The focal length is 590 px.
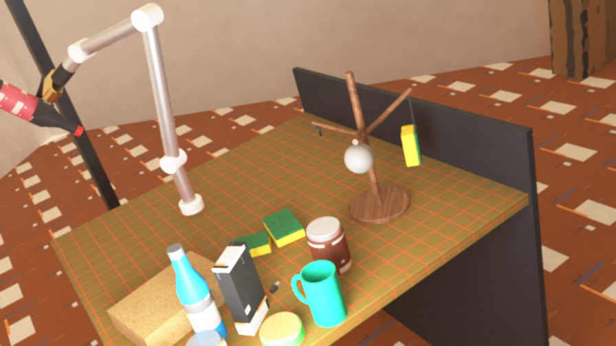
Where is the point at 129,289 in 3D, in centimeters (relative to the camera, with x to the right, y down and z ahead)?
(-43.6, 28.5, 144.6)

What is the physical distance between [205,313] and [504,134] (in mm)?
768

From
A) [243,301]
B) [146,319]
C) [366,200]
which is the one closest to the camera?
[243,301]

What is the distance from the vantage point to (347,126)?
1.93m

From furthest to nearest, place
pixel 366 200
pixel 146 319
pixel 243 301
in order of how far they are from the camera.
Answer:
pixel 366 200, pixel 146 319, pixel 243 301

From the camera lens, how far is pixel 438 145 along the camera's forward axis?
5.172 feet

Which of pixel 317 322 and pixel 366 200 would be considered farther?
pixel 366 200

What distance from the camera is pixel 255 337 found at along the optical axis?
3.899 ft

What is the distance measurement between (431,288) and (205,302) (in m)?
1.03

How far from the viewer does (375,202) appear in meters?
1.47

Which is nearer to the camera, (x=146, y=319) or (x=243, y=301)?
(x=243, y=301)

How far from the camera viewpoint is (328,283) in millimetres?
1115

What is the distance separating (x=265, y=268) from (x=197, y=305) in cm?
26.3

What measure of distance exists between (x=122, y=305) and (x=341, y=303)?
0.49m

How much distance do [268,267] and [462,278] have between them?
69.3 cm

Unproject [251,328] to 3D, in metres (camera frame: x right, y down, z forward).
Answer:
(-0.113, 0.311, 1.184)

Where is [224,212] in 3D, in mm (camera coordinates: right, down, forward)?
(-234, 111, 1656)

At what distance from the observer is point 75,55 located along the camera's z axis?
1.63m

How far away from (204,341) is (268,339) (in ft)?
0.44

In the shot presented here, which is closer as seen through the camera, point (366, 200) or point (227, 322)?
point (227, 322)

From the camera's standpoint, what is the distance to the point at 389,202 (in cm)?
146.6

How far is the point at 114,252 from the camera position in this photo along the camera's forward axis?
161.5cm

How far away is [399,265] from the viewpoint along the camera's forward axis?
4.164 feet
